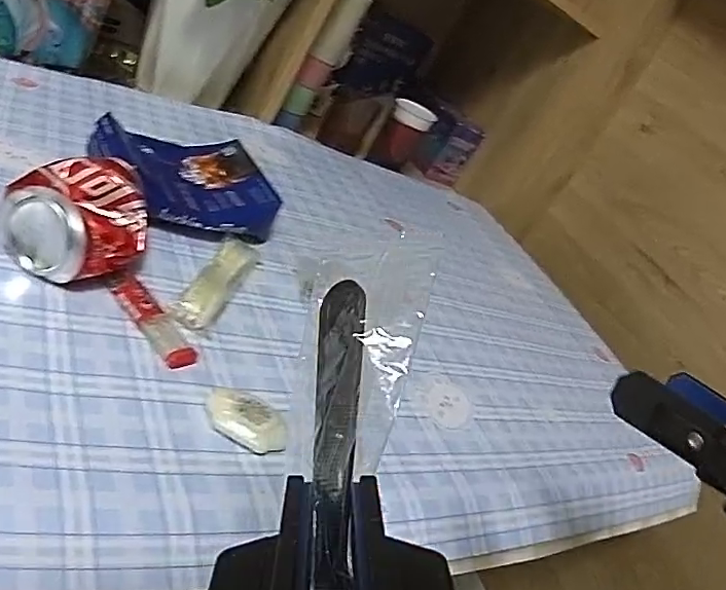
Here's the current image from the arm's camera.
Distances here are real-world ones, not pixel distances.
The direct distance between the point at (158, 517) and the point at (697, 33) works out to 102.4 centimetres.
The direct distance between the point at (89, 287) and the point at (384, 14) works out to 85.4 centimetres.
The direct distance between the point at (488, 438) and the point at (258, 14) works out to 56.6 centimetres.
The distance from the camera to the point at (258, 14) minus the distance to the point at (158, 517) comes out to 44.3 centimetres.
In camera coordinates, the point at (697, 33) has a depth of 86.6 centimetres.
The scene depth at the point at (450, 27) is 116.5 centimetres.
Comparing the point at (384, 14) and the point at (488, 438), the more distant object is the point at (384, 14).
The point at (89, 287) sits 38.6 centimetres from the camera.
